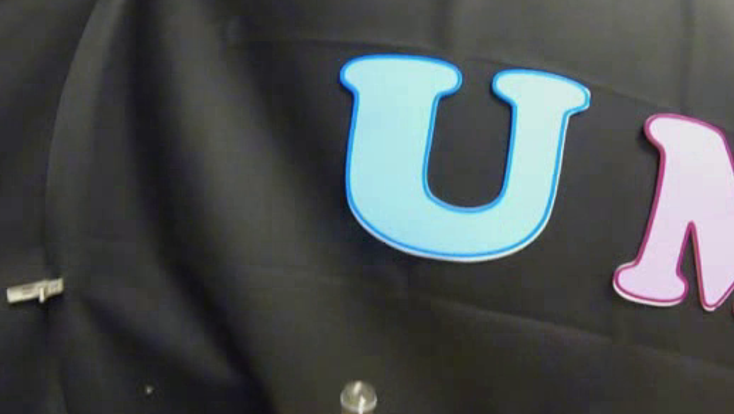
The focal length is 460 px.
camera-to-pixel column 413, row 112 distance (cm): 59.2
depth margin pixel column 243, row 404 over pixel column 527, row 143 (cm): 11.5
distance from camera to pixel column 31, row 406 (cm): 58.1
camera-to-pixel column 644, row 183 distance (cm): 52.6
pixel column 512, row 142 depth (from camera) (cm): 56.2
